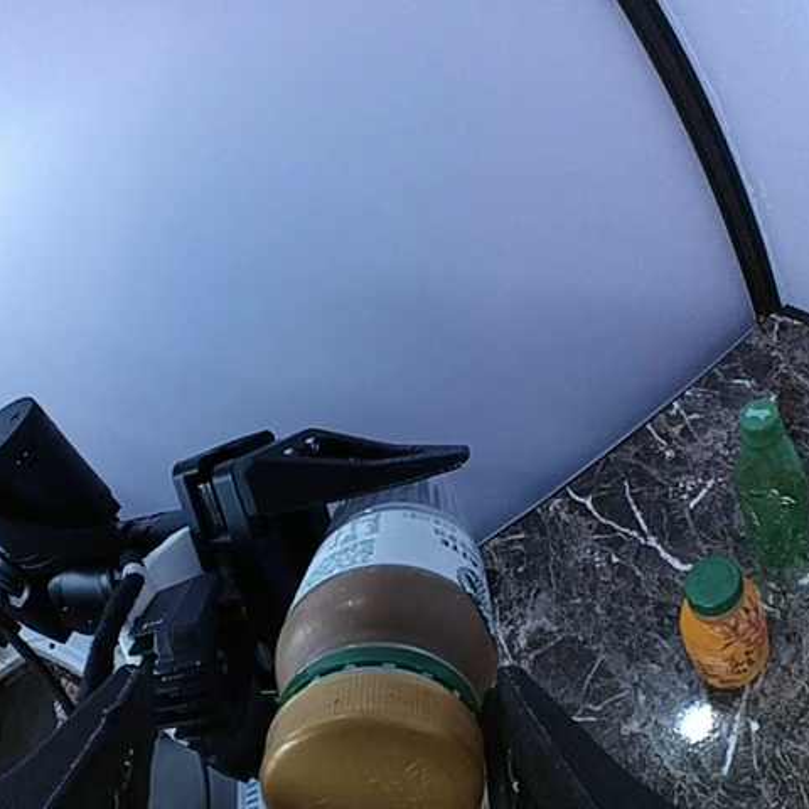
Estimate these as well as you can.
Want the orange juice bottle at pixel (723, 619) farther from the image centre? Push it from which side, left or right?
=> left
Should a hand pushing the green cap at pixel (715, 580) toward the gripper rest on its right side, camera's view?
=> yes
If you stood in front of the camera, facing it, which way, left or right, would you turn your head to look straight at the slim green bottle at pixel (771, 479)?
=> left
